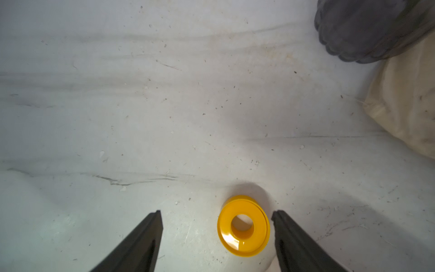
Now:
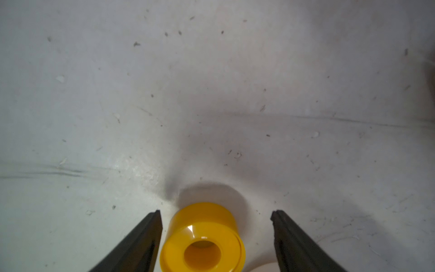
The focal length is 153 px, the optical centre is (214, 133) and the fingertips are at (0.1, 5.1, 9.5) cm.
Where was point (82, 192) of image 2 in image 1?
[174, 189]
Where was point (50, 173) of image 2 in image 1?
[161, 178]
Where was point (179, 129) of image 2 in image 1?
[223, 150]
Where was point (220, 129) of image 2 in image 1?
[245, 148]
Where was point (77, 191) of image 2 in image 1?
[172, 189]
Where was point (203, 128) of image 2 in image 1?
[236, 148]
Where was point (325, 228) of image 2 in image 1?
[331, 216]
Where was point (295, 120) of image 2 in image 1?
[286, 139]
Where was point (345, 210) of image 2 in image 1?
[343, 200]
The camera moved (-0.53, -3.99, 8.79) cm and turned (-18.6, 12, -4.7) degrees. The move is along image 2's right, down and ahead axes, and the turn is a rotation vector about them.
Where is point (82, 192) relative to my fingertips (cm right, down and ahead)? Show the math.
Match in image 1: (174, 189)
Lens distortion: small
With the camera's turn undone = (174, 189) rotated by (18.6, -12, 4.7) degrees = (138, 134)
Shift in y = 134 - 192 = -58 px
Pixels from centre = 134 - 133 = 1 px
Depth = (focal length * move down - pixels from centre * move ahead) / shift = (153 * (-3.99) - 1 * 8.79) / (-58) = (-610.47 - 8.79) / (-58) = -619.26 / (-58) = 10.7 cm
Right of the camera ≈ -9.3 cm
Down from the camera ≈ 3.9 cm
Offset = (right, down, depth) - fingertips = (-9.3, 3.9, 10.7) - (0.1, 5.1, 9.5) = (-9.4, -1.2, 1.2) cm
If I closed now, would that point be between the fingertips? no
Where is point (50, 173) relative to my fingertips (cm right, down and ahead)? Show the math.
Match in image 1: (161, 178)
Lens distortion: small
With the camera's turn undone = (161, 178) rotated by (18.6, -12, 4.7) degrees = (123, 123)
Shift in x = 123 - 50 = 73 px
Pixels from centre = 123 - 214 = -91 px
Depth = (focal length * move right - pixels from centre * move ahead) / shift = (153 * (-0.53) - (-91) * 8.79) / 73 = (-81.09 - (-799.89)) / 73 = 718.8 / 73 = 9.8 cm
Right of the camera ≈ -10.5 cm
Down from the camera ≈ 2.4 cm
Offset = (right, down, depth) - fingertips = (-10.5, 2.4, 9.8) - (0.1, 5.1, 9.5) = (-10.6, -2.7, 0.3) cm
If I closed now, would that point be between the fingertips? no
